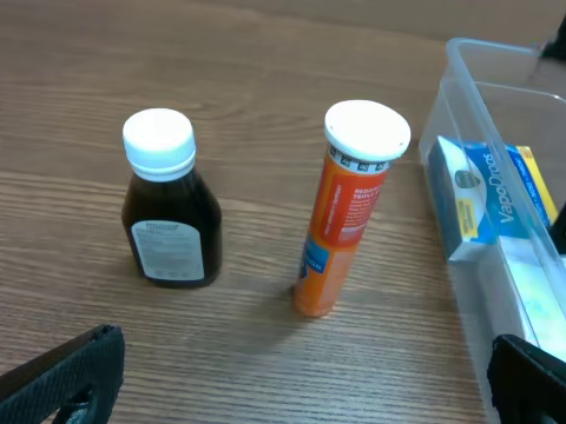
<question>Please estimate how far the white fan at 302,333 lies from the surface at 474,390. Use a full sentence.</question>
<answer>I'd need a view that shows the white fan, and this one doesn't.</answer>
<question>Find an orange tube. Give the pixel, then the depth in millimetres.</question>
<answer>347,212, 165 millimeters</answer>
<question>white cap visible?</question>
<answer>Yes</answer>
